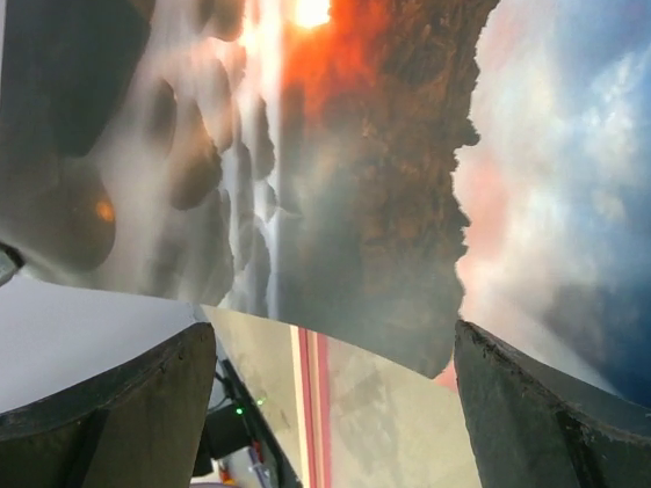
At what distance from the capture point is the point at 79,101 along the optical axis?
0.941 feet

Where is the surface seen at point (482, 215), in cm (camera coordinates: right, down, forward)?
(5.3, -1.0, 16.8)

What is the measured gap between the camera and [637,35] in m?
0.118

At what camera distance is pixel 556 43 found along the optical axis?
0.447 ft

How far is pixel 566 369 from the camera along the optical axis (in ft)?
0.520

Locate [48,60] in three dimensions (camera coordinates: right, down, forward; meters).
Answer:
(-0.158, -0.104, 0.289)

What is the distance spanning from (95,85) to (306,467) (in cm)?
36.5

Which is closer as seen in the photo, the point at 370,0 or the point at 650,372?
the point at 650,372

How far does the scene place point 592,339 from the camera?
149 millimetres

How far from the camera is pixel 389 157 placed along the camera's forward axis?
0.637ft

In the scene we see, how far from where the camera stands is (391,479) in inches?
13.08

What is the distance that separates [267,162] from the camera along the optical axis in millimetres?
243

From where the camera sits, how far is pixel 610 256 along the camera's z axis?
139mm

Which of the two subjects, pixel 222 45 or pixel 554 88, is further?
pixel 222 45

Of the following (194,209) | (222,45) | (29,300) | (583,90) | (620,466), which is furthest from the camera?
(29,300)

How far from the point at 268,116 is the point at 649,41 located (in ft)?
0.525

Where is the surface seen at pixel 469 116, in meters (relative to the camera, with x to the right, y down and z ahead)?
(0.047, -0.041, 0.162)

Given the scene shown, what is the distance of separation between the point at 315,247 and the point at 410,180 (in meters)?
0.064

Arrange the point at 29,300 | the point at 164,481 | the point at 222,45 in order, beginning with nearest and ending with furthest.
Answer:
the point at 164,481 < the point at 222,45 < the point at 29,300

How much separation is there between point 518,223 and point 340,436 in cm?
29.2

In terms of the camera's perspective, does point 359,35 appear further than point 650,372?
Yes

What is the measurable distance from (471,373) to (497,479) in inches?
1.04

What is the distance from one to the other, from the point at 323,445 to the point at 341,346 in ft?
0.484
